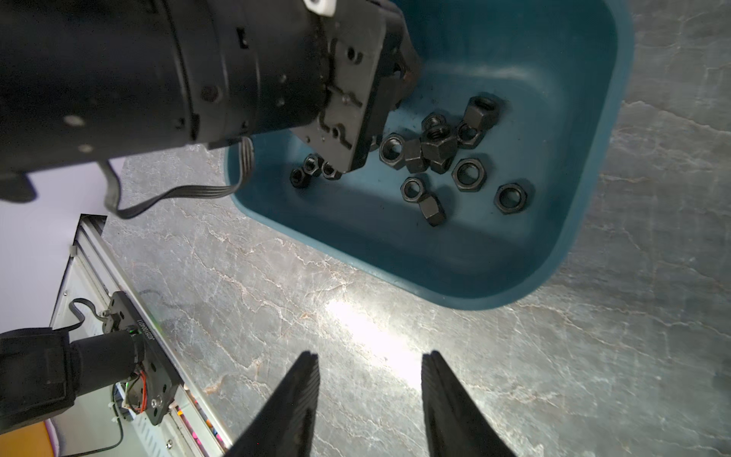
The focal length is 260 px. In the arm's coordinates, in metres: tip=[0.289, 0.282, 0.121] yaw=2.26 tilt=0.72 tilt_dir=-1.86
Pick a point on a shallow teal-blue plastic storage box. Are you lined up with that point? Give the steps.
Shallow teal-blue plastic storage box: at (541, 53)
Going straight down, the gripper lands at: (430, 312)
Gap right in the picture ≈ 0.075 m
Gap up in the picture ≈ 0.151 m
Picture right, in the arm's axes = (cos(yaw), sin(yaw)) = (cos(2.26), sin(2.26)) = (-0.636, 0.772)
Picture up, in the arm's axes = (-sin(yaw), cos(yaw)) = (-0.772, -0.636)
Move = gap right * picture right + gap up * picture up = 0.075 * (-0.636, 0.772) + 0.151 * (-0.772, -0.636) = (-0.164, -0.038) m
Target = tip + move = (0.289, 0.282) + (-0.164, -0.038) = (0.125, 0.244) m
Length of the move = sqrt((-0.164)^2 + (-0.038)^2) = 0.168 m
Lined up (within 0.02 m)? 0.168 >= 0.02, so no
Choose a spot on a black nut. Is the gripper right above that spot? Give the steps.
Black nut: at (511, 197)
Going straight down, the gripper lands at: (430, 312)
Gap right in the picture ≈ 0.057 m
Gap up in the picture ≈ 0.076 m
Picture right, in the arm's axes = (cos(yaw), sin(yaw)) = (cos(2.26), sin(2.26)) = (-0.636, 0.772)
Picture up, in the arm's axes = (-sin(yaw), cos(yaw)) = (-0.772, -0.636)
Move = gap right * picture right + gap up * picture up = 0.057 * (-0.636, 0.772) + 0.076 * (-0.772, -0.636) = (-0.095, -0.004) m
Target = tip + move = (0.289, 0.282) + (-0.095, -0.004) = (0.194, 0.278) m
Length of the move = sqrt((-0.095)^2 + (-0.004)^2) = 0.095 m
Lined up (within 0.02 m)? 0.095 >= 0.02, so no
